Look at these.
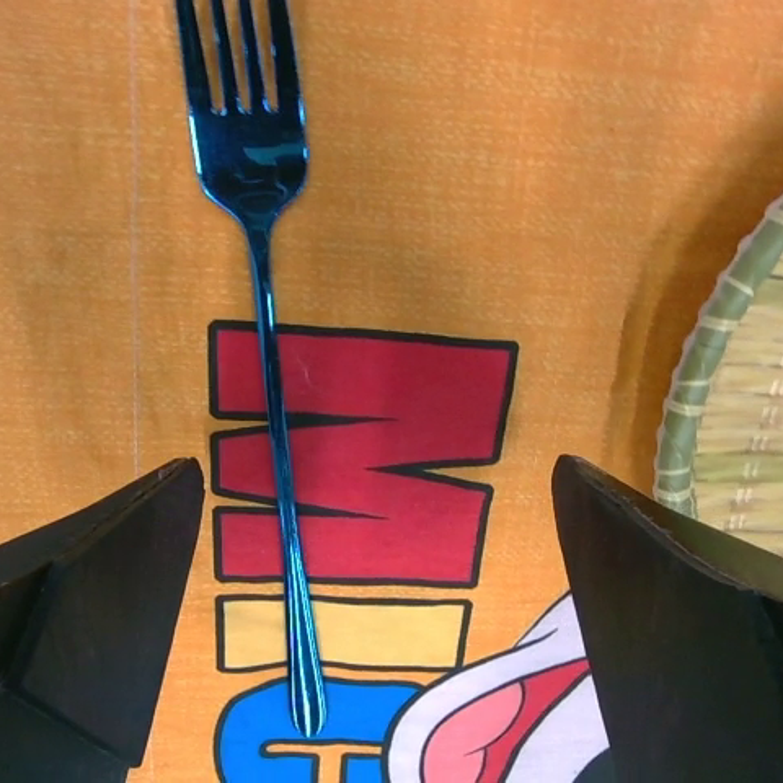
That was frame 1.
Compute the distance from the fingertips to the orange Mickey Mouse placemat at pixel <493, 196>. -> 6.9 cm.
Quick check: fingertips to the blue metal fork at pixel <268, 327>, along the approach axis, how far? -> 2.7 cm.
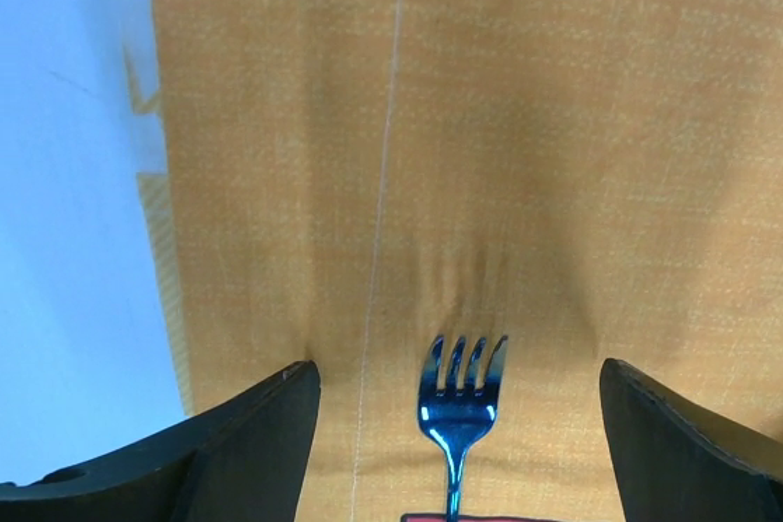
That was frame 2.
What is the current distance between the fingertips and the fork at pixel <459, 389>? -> 1.2 cm.
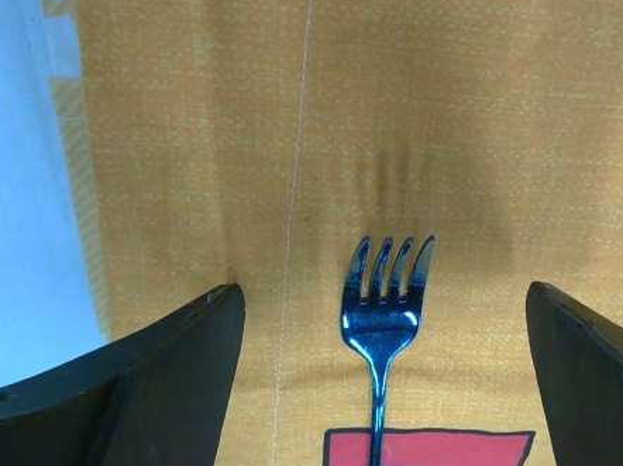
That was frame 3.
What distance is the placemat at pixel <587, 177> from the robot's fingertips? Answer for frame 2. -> 6.1 cm.
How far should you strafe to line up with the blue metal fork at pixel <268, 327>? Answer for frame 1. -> 2.5 cm left.
